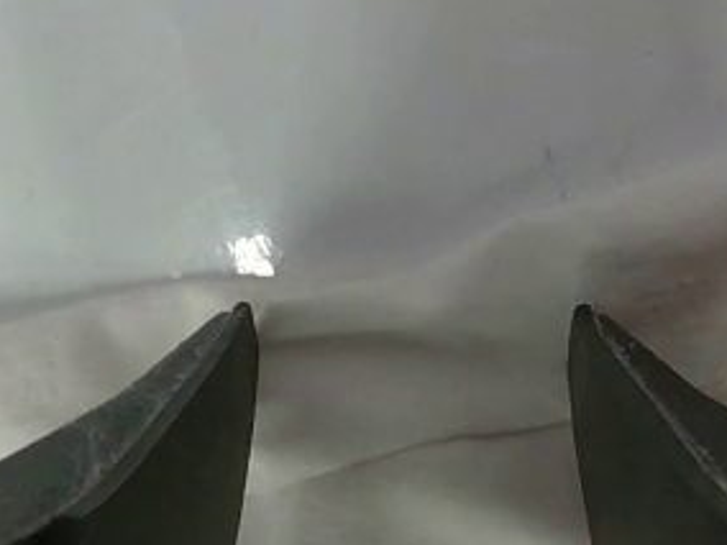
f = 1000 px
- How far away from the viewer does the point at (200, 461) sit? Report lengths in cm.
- I'd estimate 11.6 centimetres.
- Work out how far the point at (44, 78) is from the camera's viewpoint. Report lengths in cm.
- The camera is 16.0 centimetres from the point at (44, 78).
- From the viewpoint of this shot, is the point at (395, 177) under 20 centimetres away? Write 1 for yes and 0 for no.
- 1
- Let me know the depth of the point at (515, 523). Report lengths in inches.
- Roughly 6.5 inches.
